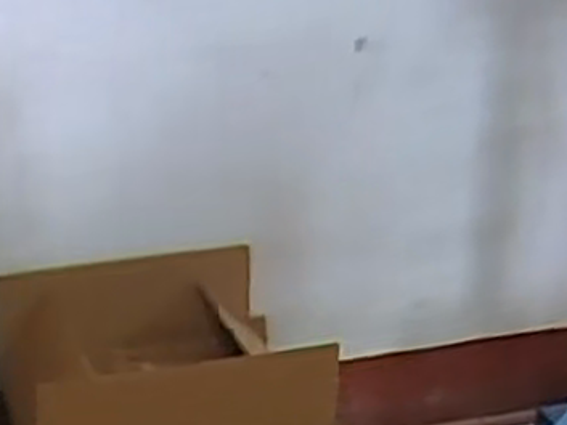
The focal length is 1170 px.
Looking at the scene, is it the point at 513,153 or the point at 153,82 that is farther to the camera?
the point at 513,153

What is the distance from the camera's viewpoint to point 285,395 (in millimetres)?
1533

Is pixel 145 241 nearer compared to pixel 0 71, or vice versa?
pixel 0 71

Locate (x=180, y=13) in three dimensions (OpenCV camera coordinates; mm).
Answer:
(-144, -278, 1638)

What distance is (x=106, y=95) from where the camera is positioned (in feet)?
5.545

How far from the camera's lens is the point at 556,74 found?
6.038 feet

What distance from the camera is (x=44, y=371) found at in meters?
1.741

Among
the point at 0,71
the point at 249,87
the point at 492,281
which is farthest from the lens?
the point at 492,281

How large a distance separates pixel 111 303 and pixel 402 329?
0.555 meters

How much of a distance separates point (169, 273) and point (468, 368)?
57.5 centimetres

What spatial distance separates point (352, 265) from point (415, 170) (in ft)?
0.618

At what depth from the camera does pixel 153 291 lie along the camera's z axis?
1798mm

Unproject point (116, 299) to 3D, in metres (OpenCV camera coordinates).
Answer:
(-0.257, 0.134, 1.784)

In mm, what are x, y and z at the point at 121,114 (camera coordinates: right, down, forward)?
(-239, -145, 1718)

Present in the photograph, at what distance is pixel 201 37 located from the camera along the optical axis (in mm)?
1679

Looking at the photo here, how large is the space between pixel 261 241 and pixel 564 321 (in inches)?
21.75

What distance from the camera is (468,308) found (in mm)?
2097

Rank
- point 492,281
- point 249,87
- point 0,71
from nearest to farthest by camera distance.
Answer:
1. point 0,71
2. point 249,87
3. point 492,281

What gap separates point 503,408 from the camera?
2098 mm

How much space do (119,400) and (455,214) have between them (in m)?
0.789

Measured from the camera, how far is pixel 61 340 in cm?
175.9

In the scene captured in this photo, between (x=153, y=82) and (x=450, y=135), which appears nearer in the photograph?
(x=153, y=82)

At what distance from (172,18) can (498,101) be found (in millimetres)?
577
